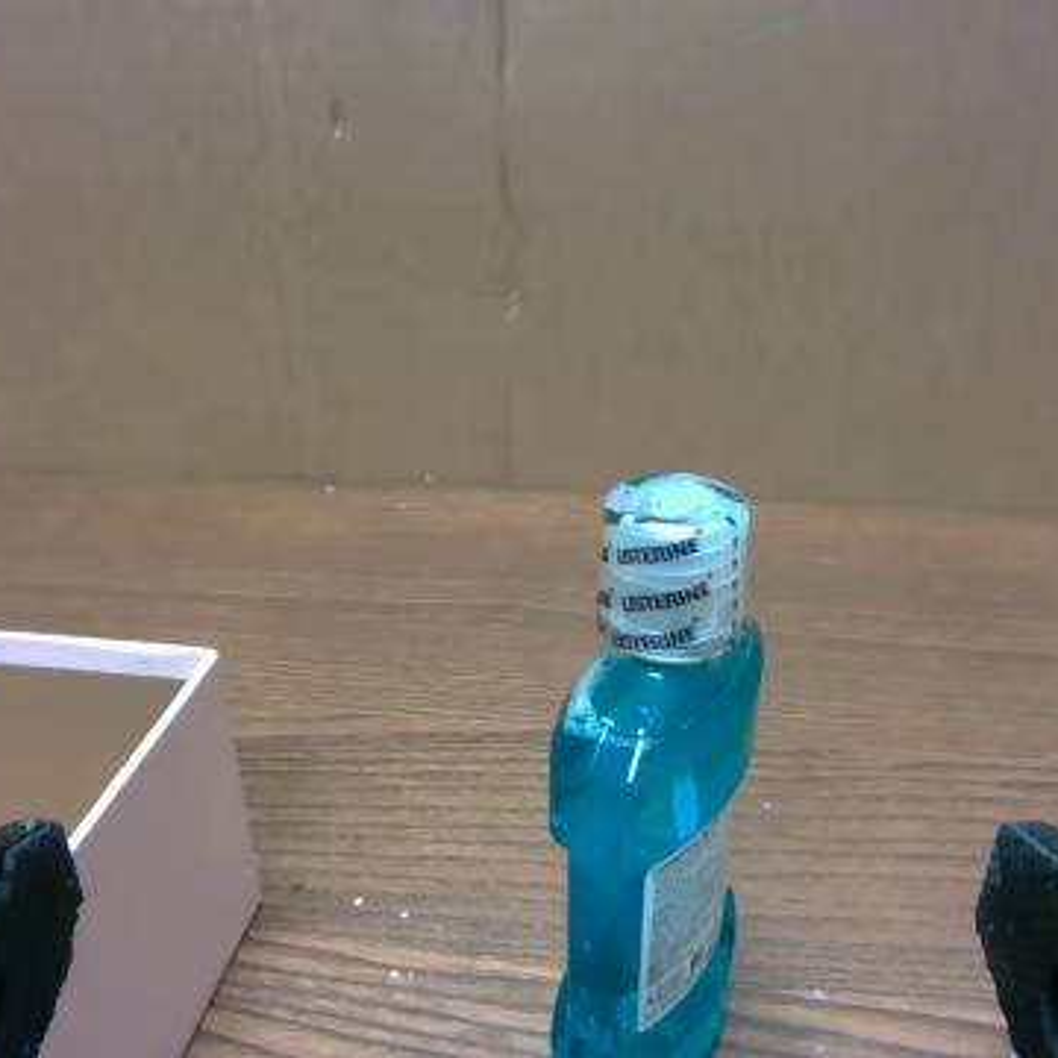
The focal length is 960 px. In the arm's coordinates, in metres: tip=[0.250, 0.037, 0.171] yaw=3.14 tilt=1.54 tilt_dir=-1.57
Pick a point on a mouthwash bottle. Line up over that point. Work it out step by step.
Mouthwash bottle: at (650, 747)
Spot straight below the gripper: below the image
Gap right in the image ≈ 0.027 m
Gap up in the image ≈ 0.087 m
Image right, in the arm's axes = (cos(yaw), sin(yaw)) = (cos(3.14), sin(3.14)) = (-1.000, 0.002)
Image up, in the arm's axes = (-sin(yaw), cos(yaw)) = (-0.002, -1.000)
Move = gap right · image right + gap up · image up = 0.027 · (-1.000, 0.002) + 0.087 · (-0.002, -1.000) = (-0.027, -0.087) m
New position = tip + move = (0.250, 0.037) + (-0.027, -0.087) = (0.223, -0.050) m
Length of the move = √((-0.027)² + (-0.087)²) = 0.091 m
Lined up to begin with (within 0.02 m)? 0.091 ≥ 0.02, so no
